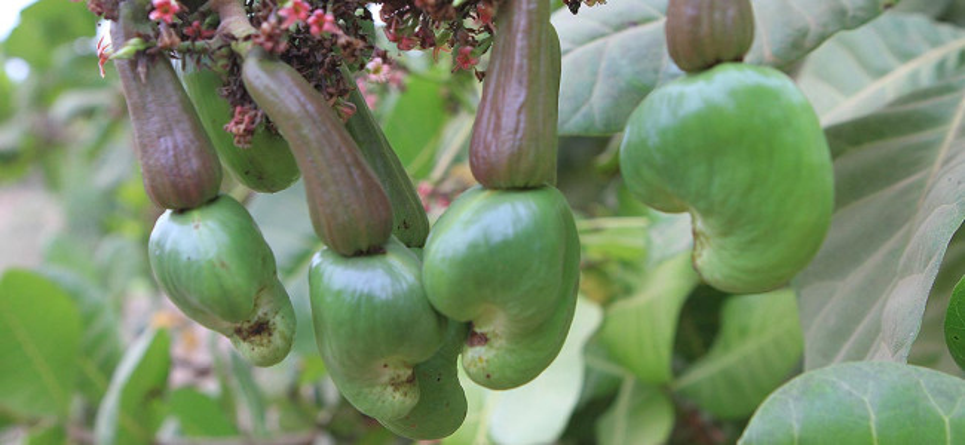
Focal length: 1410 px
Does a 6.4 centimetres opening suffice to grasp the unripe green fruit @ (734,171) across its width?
Yes.
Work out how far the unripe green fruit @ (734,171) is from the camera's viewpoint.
23.4 centimetres from the camera.
